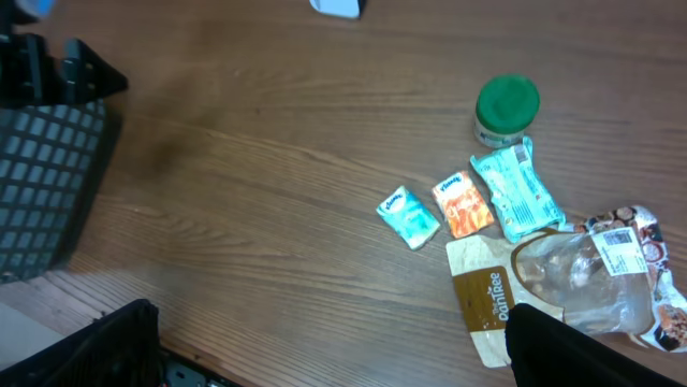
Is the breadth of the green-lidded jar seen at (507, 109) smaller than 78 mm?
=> Yes
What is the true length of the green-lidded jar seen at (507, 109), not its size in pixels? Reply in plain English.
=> Maybe 91 mm.
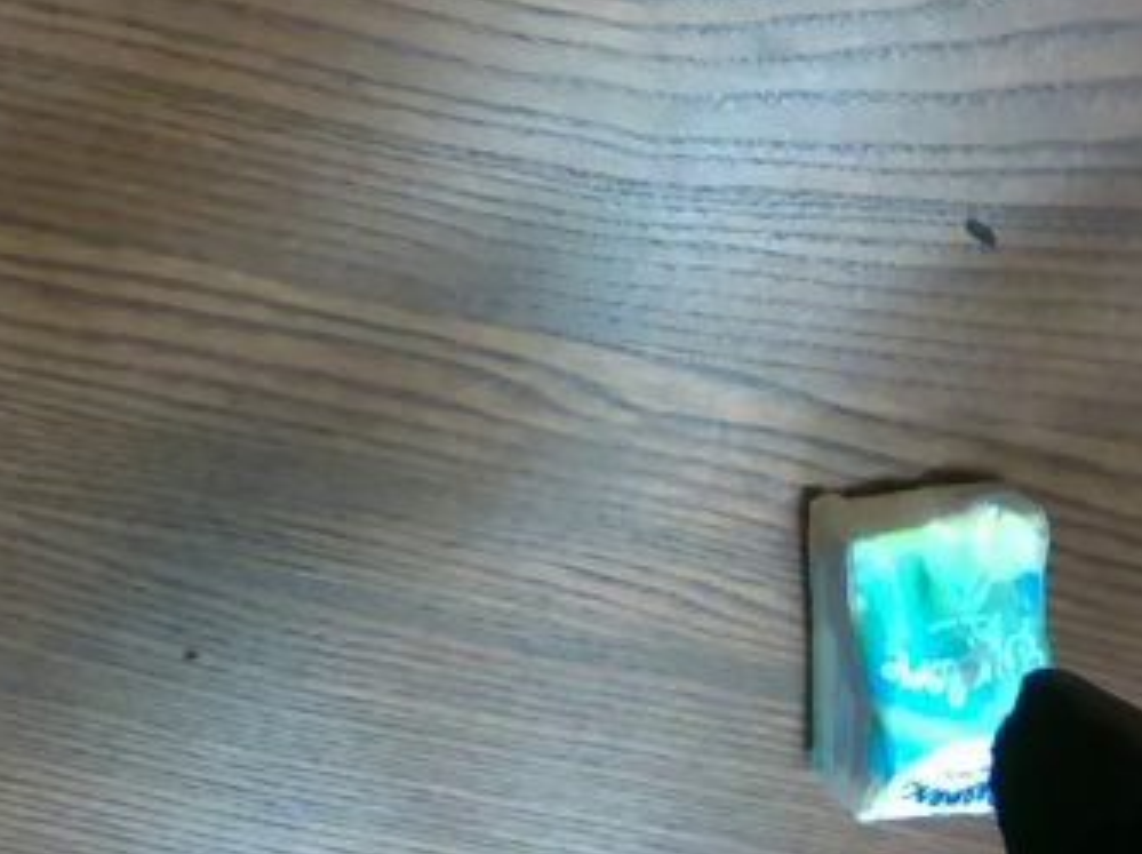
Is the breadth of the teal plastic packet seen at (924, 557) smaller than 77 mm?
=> Yes
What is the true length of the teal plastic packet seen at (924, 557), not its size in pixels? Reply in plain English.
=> Maybe 75 mm.
